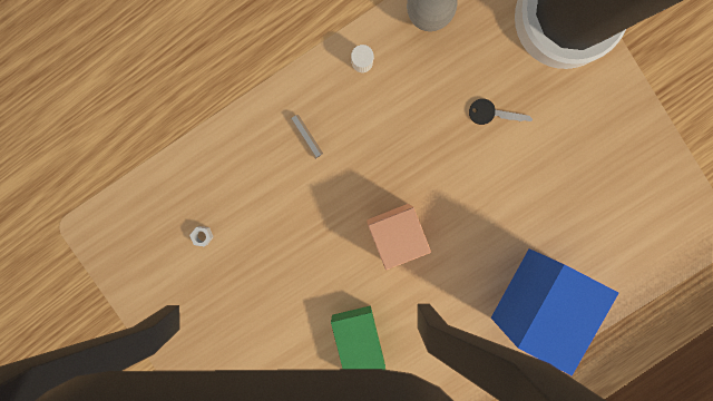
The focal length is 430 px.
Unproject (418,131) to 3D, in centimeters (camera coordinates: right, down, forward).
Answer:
(5.5, -6.1, 38.3)

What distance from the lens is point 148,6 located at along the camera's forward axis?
37.8cm

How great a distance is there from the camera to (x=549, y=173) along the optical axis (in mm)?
385

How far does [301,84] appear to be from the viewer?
381 millimetres

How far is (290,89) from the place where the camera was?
1.252 feet

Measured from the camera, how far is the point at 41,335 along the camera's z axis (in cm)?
39.8

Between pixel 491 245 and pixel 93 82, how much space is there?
38.2cm

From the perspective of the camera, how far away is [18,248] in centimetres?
39.3

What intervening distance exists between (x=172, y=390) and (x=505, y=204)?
356mm

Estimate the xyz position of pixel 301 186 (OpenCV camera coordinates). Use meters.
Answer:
(-0.049, -0.012, 0.387)

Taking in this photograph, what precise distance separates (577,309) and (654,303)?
0.126m

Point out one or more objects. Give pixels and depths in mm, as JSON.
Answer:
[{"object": "ball", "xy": [431, 13], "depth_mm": 341}, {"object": "key", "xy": [490, 111], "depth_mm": 378}, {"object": "block", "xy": [398, 236], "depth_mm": 349}, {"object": "nut", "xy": [197, 240], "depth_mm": 387}, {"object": "cap", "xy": [362, 58], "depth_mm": 360}]

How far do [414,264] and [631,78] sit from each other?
0.249 meters

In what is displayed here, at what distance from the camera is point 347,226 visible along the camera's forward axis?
1.277 feet

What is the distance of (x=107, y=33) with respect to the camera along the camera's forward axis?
380 millimetres
